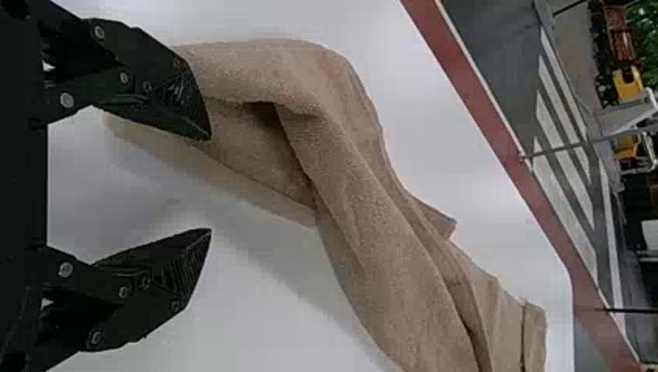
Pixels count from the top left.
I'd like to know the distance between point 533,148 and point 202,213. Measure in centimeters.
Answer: approximately 413 cm
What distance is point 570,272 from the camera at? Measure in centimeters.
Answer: approximately 362 cm
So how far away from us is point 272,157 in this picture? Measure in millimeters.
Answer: approximately 260 mm
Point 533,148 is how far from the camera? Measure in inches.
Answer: approximately 143 in
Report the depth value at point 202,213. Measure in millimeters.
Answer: approximately 219 mm
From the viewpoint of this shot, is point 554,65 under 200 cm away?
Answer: nope
